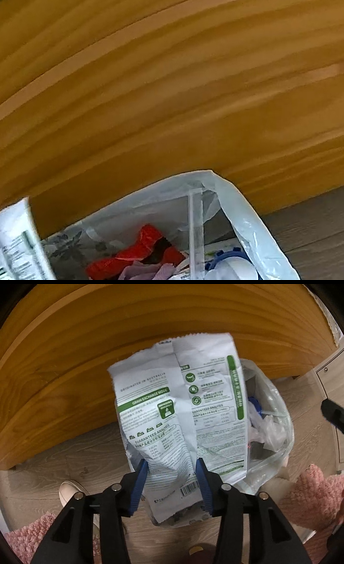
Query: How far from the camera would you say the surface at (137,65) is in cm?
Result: 17.5 cm
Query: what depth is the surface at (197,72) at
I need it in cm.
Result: 18.6 cm
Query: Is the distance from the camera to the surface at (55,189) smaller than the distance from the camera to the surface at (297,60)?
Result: no
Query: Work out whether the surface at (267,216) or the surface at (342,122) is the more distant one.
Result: the surface at (267,216)
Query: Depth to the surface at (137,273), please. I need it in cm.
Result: 26.3 cm
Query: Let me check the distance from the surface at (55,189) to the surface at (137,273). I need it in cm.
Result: 10.7 cm
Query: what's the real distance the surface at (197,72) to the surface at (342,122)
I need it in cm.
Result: 14.4 cm
